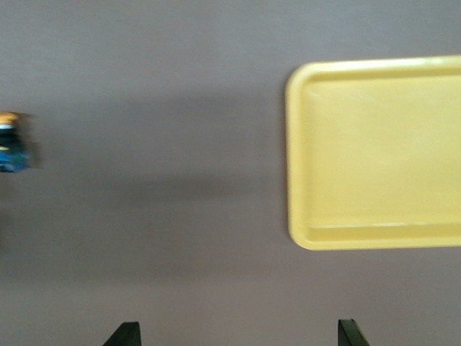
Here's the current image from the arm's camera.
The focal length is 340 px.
For the fingers to line up with the tray at (411, 151), the hand should shift 0.23 meters to the right.
The distance from the camera to the tray at (411, 151) is 0.47 meters.
The up/down move of the end effector in its own frame that lines it up with the tray at (411, 151) is 0.10 meters up.
